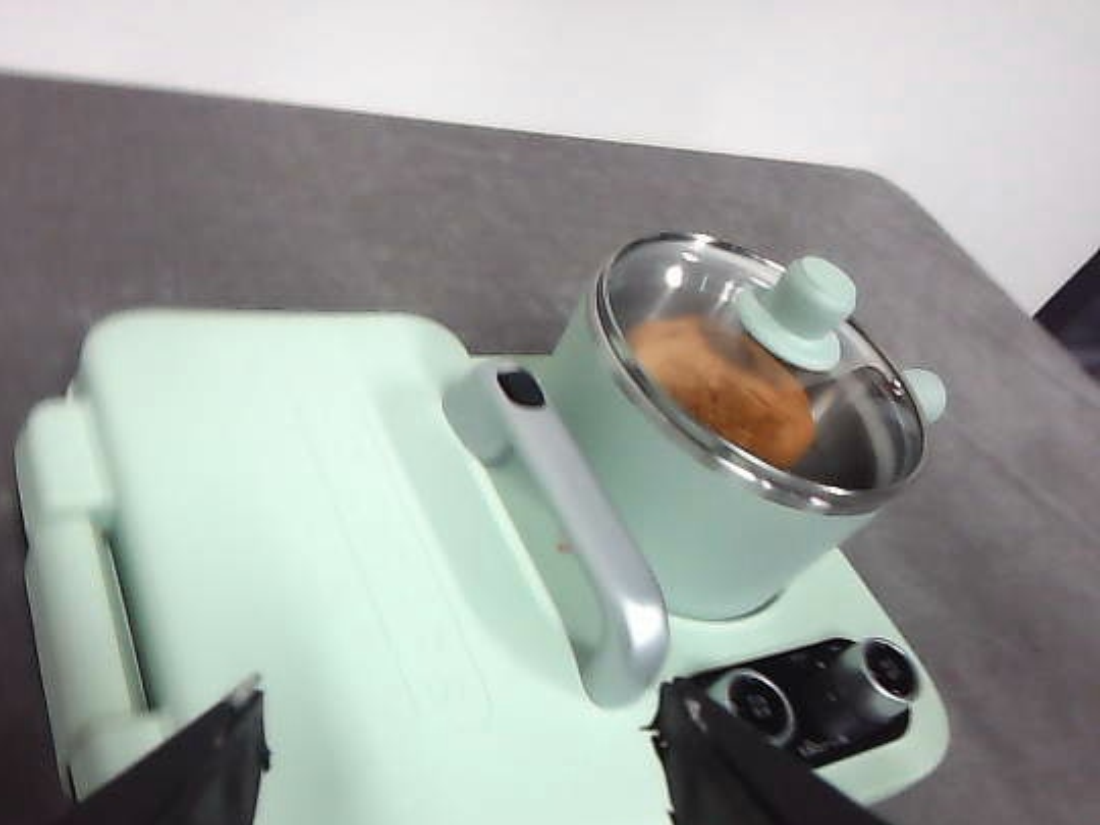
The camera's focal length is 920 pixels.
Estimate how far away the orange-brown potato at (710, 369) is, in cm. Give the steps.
Physical size ~ 9.0 cm
Endpoints: (647, 321), (810, 447)
Size in the image = sqrt((810 - 647)**2 + (447 - 321)**2) = 206 px
Distance from the camera = focal length * physical size / size in the image = 920 * 9.0 / 206 = 40.2 cm
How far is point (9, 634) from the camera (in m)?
0.350
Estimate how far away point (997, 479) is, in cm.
69.6
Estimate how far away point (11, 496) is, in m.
0.388
